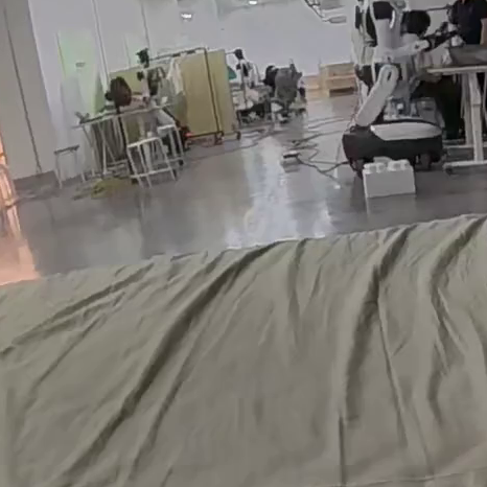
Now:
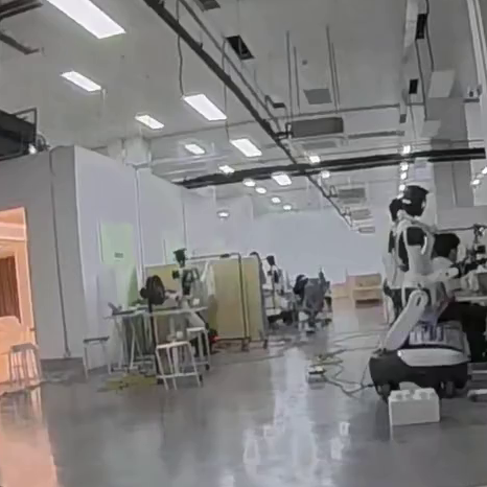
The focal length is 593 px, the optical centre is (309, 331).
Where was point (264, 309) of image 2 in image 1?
[235, 103]
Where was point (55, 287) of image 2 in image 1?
[20, 107]
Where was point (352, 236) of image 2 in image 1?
[323, 27]
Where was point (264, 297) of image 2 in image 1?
[234, 90]
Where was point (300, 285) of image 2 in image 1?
[270, 76]
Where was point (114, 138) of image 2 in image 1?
out of view
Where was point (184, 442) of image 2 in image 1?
[163, 234]
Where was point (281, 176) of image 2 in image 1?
out of view
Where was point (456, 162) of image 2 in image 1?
out of view
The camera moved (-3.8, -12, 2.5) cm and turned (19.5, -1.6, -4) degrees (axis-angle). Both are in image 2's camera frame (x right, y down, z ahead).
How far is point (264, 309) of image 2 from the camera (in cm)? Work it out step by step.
Same point in image 1: (235, 103)
Lens distortion: too large to triangulate
Depth: about 758.1 cm
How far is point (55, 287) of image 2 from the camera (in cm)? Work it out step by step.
Same point in image 1: (20, 107)
Lens distortion: too large to triangulate
Depth: about 706.7 cm
